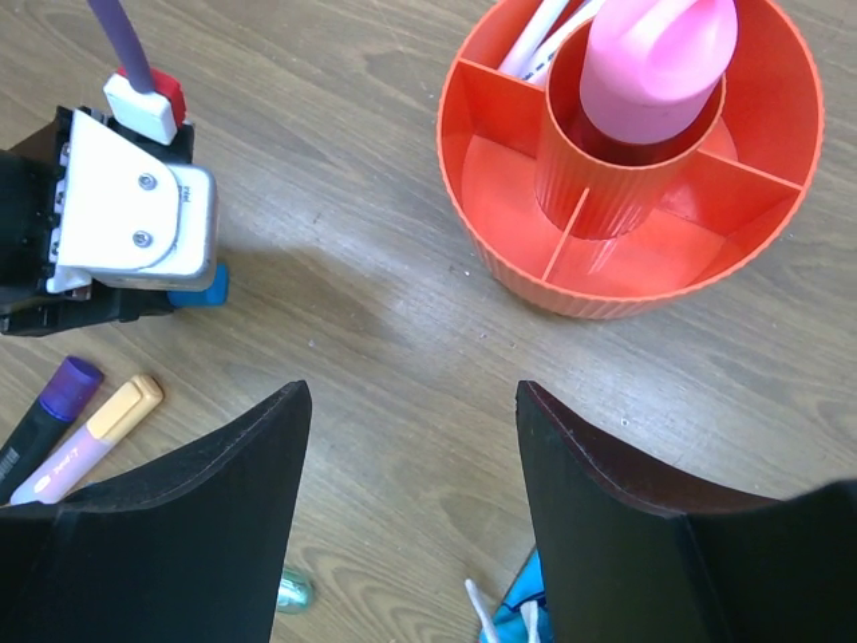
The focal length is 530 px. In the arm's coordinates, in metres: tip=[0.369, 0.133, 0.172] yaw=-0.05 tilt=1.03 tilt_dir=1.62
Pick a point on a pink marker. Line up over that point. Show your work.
Pink marker: at (131, 402)
Where the gripper would land: (465, 398)
Error right in the image ≈ -0.201 m
Error up in the image ≈ -0.002 m
Image right, in the arm's axes = (cos(yaw), sin(yaw)) = (cos(-0.05), sin(-0.05)) = (0.999, -0.050)
Image up, in the arm's axes = (-sin(yaw), cos(yaw)) = (0.050, 0.999)
Move = error right × image right + error up × image up = -0.201 × (0.999, -0.050) + (-0.002) × (0.050, 0.999) = (-0.201, 0.008) m
Target = tip + move = (0.369, 0.133) + (-0.201, 0.008) = (0.168, 0.141) m
Length of the move = √((-0.201)² + 0.008²) = 0.201 m
Already lined up (within 0.02 m)? 0.201 ≥ 0.02, so no
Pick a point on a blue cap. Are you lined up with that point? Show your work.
Blue cap: at (185, 302)
Where the gripper would land: (465, 398)
Error right in the image ≈ -0.169 m
Error up in the image ≈ 0.059 m
Image right, in the arm's axes = (cos(yaw), sin(yaw)) = (cos(-0.05), sin(-0.05)) = (0.999, -0.050)
Image up, in the arm's axes = (-sin(yaw), cos(yaw)) = (0.050, 0.999)
Move = error right × image right + error up × image up = -0.169 × (0.999, -0.050) + 0.059 × (0.050, 0.999) = (-0.166, 0.067) m
Target = tip + move = (0.369, 0.133) + (-0.166, 0.067) = (0.203, 0.200) m
Length of the move = √((-0.166)² + 0.067²) = 0.179 m
Lined up (within 0.02 m)? 0.179 ≥ 0.02, so no
